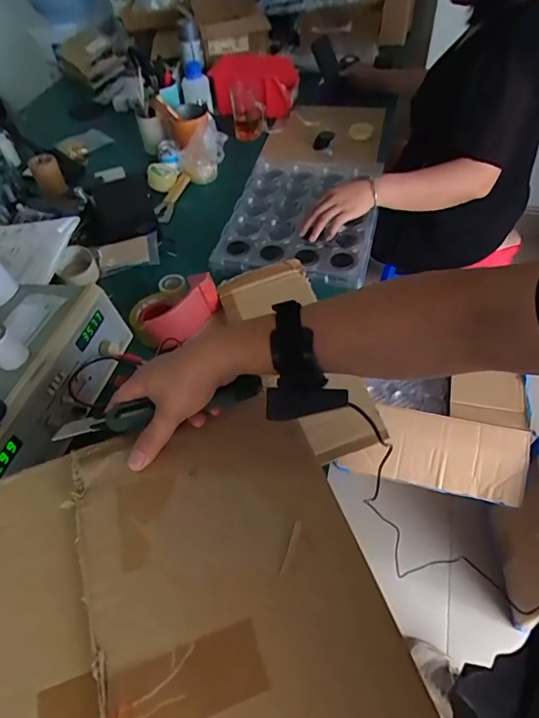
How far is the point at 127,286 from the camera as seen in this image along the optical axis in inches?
36.78

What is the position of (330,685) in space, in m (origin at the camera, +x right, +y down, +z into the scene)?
(0.042, 0.225, 0.317)

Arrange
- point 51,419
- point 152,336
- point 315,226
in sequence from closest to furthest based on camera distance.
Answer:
point 51,419, point 152,336, point 315,226

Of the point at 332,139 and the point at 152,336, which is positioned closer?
the point at 152,336

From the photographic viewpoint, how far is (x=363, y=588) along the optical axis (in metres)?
0.359

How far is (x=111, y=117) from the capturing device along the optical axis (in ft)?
4.595

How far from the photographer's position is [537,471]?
3.284 ft

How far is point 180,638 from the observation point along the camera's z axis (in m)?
0.325

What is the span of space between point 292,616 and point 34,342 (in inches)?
19.42

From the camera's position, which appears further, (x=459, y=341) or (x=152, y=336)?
(x=152, y=336)

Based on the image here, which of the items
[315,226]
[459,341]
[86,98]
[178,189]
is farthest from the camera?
[86,98]

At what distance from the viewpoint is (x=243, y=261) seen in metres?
0.893

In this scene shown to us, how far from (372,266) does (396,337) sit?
54.01 inches

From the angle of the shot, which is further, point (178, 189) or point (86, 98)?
point (86, 98)

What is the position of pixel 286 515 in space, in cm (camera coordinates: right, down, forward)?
(1.5, 13.1, 38.5)

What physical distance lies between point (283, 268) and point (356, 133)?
0.590 meters

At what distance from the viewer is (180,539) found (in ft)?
1.210

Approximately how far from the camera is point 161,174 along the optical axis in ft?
3.554

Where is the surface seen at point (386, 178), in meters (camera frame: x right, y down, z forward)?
(0.230, -0.355, 0.901)

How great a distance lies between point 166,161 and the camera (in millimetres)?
1079

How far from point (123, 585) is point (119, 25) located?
1.986 meters

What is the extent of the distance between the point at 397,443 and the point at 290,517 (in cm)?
70.7

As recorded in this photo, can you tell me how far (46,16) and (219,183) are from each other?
3.731 ft
